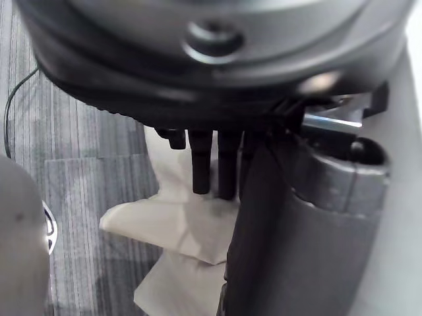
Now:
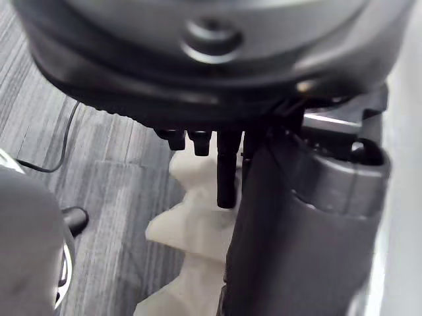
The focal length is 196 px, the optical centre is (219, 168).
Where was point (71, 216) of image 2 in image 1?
hidden
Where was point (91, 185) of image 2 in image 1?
[48, 189]
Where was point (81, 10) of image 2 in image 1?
on the gripper
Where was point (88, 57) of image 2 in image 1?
on the gripper
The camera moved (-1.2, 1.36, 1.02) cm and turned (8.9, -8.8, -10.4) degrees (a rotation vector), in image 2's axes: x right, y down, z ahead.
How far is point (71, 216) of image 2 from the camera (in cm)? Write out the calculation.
Match in image 1: hidden, so can't triangulate
Depth by eye ≈ 47.0 cm
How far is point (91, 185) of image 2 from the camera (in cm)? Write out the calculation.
Match in image 1: (48, 189)
Lens distortion: small
Corrected for the turn = (48, 189) rotated by (-8.9, 8.8, 10.4) degrees = (89, 190)
Disparity in y = 190 - 185 = 5 px, too small to triangulate
Depth by eye ≈ 53.8 cm
